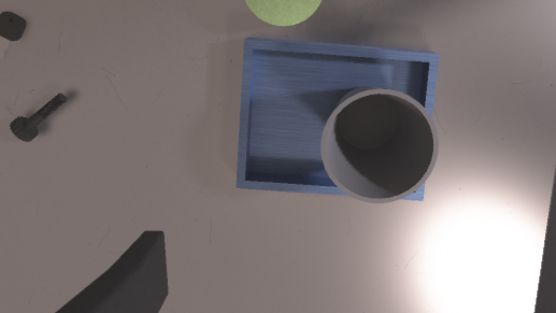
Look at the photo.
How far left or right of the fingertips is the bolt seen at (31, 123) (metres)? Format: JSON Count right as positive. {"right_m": -0.220}
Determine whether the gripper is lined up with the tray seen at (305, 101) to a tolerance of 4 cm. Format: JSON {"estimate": true}
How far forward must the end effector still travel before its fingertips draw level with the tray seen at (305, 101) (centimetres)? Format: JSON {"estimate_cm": 25.0}
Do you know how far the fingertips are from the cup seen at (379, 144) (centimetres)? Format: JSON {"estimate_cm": 25.1}
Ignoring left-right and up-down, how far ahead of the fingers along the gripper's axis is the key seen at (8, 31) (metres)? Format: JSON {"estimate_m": 0.247}
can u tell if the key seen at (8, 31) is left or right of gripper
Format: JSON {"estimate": "left"}
